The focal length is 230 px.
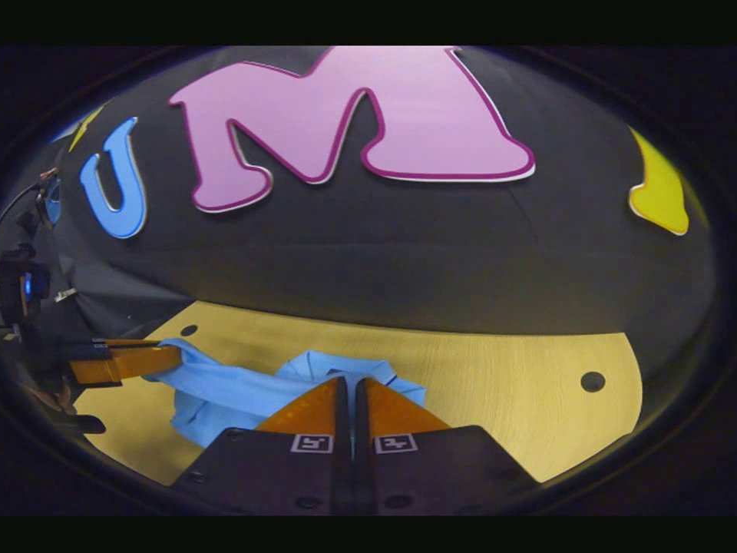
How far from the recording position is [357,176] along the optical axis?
0.203 meters

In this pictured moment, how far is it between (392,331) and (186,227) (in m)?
0.452

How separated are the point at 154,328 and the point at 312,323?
633 millimetres

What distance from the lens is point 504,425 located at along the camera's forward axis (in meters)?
0.208

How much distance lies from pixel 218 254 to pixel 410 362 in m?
0.400

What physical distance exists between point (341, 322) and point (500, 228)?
1.210 feet

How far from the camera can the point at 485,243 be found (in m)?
0.228

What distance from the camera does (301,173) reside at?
0.208 metres

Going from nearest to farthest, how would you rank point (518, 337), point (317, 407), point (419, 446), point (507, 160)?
point (419, 446) < point (317, 407) < point (507, 160) < point (518, 337)

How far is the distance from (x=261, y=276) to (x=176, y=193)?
0.768ft

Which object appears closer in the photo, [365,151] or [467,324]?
[365,151]

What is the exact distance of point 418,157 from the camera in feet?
0.570

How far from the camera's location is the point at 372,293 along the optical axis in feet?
1.122

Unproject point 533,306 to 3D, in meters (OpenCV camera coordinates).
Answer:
(0.260, 0.044, 0.284)

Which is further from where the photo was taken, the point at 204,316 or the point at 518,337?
the point at 204,316

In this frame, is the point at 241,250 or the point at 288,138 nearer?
the point at 288,138

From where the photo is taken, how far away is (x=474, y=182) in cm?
17.8

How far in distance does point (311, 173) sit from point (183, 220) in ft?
0.880

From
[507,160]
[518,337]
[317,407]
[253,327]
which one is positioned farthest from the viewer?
[253,327]

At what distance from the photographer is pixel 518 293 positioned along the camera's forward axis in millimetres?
271

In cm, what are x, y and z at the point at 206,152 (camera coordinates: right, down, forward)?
(-19.0, -18.3, 18.4)

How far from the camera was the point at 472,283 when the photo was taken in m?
0.279

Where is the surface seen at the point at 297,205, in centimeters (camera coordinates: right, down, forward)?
(-7.8, -9.3, 24.3)
